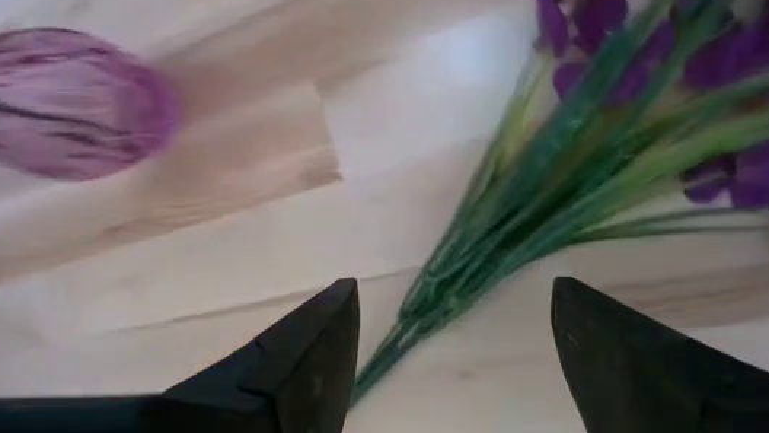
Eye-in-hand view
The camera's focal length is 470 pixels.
the purple vase forward offset from fingertips along the gripper's axis: 3 in
pre-approach fingertip alignment for the purple vase: 6 in to the left, 1 in up
